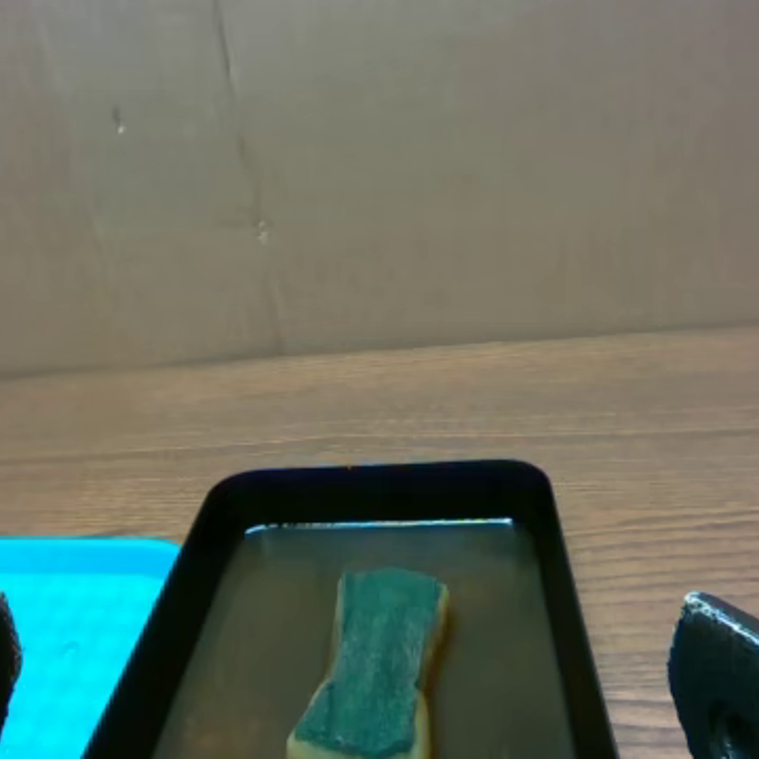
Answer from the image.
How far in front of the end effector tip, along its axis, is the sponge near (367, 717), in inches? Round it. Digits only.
4
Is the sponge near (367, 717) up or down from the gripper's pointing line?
down
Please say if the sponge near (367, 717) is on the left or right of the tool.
right
